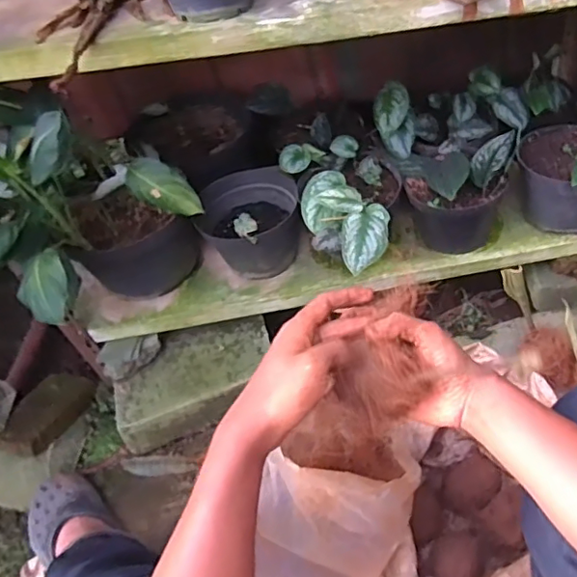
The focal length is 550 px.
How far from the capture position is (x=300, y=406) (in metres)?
0.445

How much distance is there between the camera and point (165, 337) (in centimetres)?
107.2

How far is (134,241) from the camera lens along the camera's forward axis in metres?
0.978

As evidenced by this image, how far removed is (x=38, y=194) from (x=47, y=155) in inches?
4.66

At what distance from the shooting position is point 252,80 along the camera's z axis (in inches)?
46.72

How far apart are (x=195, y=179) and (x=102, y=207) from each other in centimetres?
20.9

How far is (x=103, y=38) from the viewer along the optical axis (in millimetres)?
649

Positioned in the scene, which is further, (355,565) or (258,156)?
(258,156)

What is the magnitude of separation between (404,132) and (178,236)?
43.0 cm

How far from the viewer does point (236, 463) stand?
1.390 feet

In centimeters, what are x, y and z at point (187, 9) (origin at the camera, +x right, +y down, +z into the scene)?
(-10.4, -31.0, 63.0)

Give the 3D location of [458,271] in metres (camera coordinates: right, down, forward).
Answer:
(0.300, -0.030, 0.913)

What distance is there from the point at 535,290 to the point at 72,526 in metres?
0.821

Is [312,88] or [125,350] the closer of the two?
[125,350]

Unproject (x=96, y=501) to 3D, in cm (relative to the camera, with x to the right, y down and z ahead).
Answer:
(-27.5, 32.0, 92.9)

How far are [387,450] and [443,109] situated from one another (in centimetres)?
60.6

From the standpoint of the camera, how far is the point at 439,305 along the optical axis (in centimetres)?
116.2

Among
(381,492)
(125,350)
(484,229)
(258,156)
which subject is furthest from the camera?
(258,156)

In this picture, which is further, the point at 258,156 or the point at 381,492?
the point at 258,156

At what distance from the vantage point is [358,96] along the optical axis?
47.75 inches

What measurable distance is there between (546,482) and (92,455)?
2.692 feet

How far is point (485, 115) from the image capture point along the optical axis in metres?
0.927

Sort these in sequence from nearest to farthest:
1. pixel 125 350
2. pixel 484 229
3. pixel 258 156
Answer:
pixel 484 229
pixel 125 350
pixel 258 156
